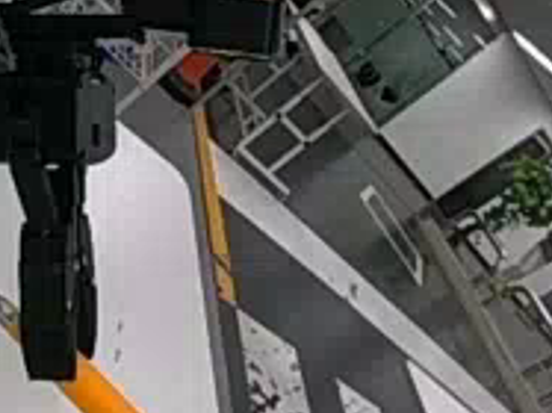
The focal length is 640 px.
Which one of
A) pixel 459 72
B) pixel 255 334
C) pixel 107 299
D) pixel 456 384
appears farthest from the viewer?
pixel 459 72

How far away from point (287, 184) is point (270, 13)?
408.2 cm

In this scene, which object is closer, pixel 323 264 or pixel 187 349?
pixel 187 349

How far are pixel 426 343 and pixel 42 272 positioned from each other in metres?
4.820

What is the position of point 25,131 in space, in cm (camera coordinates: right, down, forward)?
(-12.3, -3.6, 31.2)

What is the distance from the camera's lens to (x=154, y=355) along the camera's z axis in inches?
24.89

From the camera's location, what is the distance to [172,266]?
2.539 ft

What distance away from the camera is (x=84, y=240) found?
38.3 cm

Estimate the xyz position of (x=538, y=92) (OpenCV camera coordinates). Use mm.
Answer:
(3005, -1290, 7567)

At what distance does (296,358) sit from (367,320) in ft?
4.263

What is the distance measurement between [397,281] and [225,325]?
313.0cm

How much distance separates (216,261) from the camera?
2725 millimetres

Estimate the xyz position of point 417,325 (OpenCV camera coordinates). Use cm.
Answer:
(108.9, 93.2, 494.8)

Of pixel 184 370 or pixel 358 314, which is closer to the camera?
pixel 184 370

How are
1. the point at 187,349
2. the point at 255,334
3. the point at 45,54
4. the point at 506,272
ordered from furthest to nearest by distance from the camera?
the point at 506,272
the point at 255,334
the point at 187,349
the point at 45,54

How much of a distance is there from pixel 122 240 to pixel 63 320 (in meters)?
0.387

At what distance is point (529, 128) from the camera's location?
25.162 feet

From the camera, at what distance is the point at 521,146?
7722 millimetres

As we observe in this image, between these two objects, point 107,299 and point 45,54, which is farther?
point 107,299

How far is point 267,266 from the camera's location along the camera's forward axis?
314.1cm

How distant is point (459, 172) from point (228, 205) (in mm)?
5142

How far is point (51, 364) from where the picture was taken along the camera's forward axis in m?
0.341

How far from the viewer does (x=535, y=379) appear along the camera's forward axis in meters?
7.054
